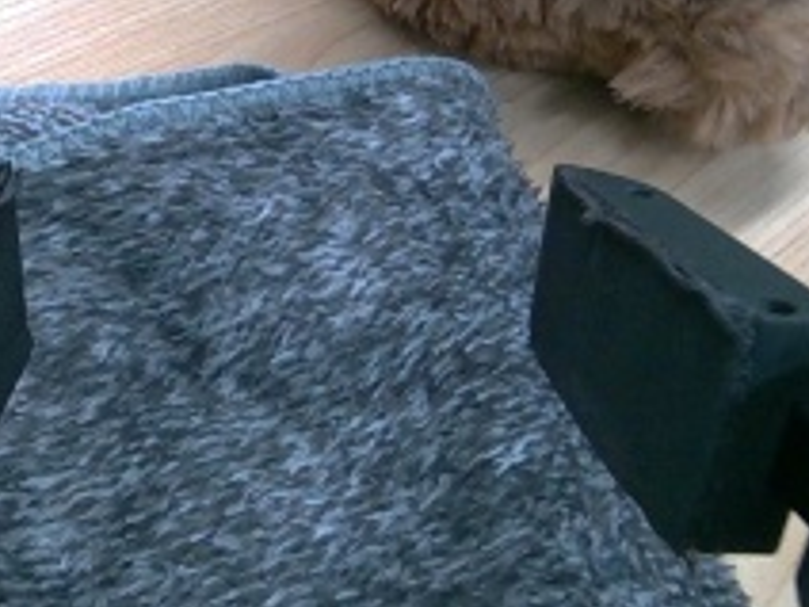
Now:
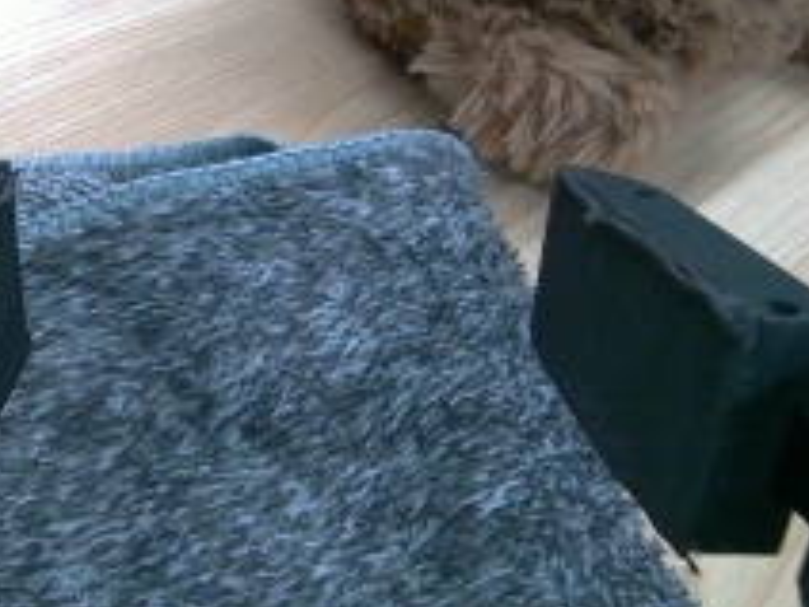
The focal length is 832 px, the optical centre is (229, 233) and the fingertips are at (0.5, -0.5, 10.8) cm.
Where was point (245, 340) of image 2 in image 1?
[241, 281]
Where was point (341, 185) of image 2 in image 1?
[348, 114]
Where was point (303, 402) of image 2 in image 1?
[305, 349]
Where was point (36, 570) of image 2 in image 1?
[10, 528]
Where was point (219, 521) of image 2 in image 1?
[212, 476]
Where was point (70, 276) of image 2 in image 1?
[51, 212]
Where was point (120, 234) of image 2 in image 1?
[105, 166]
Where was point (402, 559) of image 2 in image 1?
[411, 518]
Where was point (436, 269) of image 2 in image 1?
[452, 205]
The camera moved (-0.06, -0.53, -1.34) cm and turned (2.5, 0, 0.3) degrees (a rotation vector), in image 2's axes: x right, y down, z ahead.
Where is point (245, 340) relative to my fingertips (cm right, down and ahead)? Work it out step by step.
Match in image 1: (241, 281)
Lens distortion: small
With the camera's turn undone = (241, 281) rotated by (-2.5, 0, -0.3) degrees = (241, 317)
Shift in y = 317 - 340 = -23 px
Pixels from centre = 317 - 233 = 84 px
Depth = (focal length · move down - pixels from centre · move ahead) / shift = (832 · (-0.53) - 84 · (-1.34)) / (-23) = (-440.96 - (-112.56)) / (-23) = -328.4 / (-23) = 14.3 cm
Right of the camera = (x - centre x) · depth / focal length = (245 - 229) · 14.3 / 832 = 0.3 cm
Down from the camera = (y - centre y) · depth / focal length = (340 - 233) · 14.3 / 832 = 1.8 cm
Offset = (right, down, depth) - fingertips = (0.3, 1.8, 14.3) - (0.5, -0.5, 10.8) = (-0.2, 2.3, 3.5) cm
Between the fingers? no
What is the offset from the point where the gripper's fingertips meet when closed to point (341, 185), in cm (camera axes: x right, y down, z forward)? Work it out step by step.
Match in image 1: (348, 114)
Lens distortion: small
With the camera's turn undone = (348, 114) rotated by (-2.5, 0, -0.3) degrees = (347, 150)
Shift in y = 150 - 185 = -35 px
Pixels from centre = 150 - 233 = -83 px
Depth = (focal length · move down - pixels from centre · move ahead) / shift = (832 · (-0.53) - (-83) · (-1.34)) / (-35) = (-440.96 - 111.22) / (-35) = -552.18 / (-35) = 15.8 cm
Right of the camera = (x - centre x) · depth / focal length = (341 - 229) · 15.8 / 832 = 2.1 cm
Down from the camera = (y - centre y) · depth / focal length = (185 - 233) · 15.8 / 832 = -0.9 cm
Offset = (right, down, depth) - fingertips = (2.1, -0.9, 15.8) - (0.5, -0.5, 10.8) = (1.6, -0.4, 5.0) cm
Between the fingers? no
